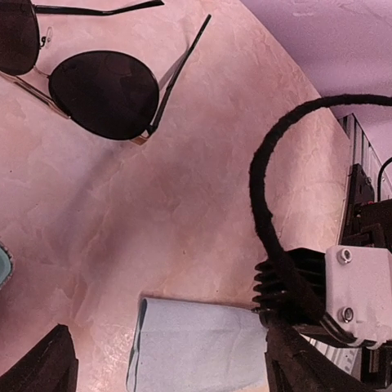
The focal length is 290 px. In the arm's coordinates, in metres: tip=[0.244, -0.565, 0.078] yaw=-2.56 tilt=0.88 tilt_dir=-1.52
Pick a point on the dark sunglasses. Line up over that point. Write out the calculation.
Dark sunglasses: pixel (69, 74)
Going straight down, the gripper lands at: (108, 316)
Error right in the picture ≈ -0.037 m
Error up in the picture ≈ 0.128 m
Picture right, in the arm's axes = (cos(yaw), sin(yaw)) = (cos(-2.56), sin(-2.56)) = (-0.836, -0.549)
Picture up, in the arm's axes = (-sin(yaw), cos(yaw)) = (0.549, -0.836)
Move = error right × picture right + error up × picture up = -0.037 × (-0.836, -0.549) + 0.128 × (0.549, -0.836) = (0.101, -0.087) m
Target = tip + move = (0.244, -0.565) + (0.101, -0.087) = (0.345, -0.652) m
Distance to move = √(0.101² + (-0.087)²) = 0.133 m
Lined up before moving (within 0.02 m)? 0.133 ≥ 0.02, so no
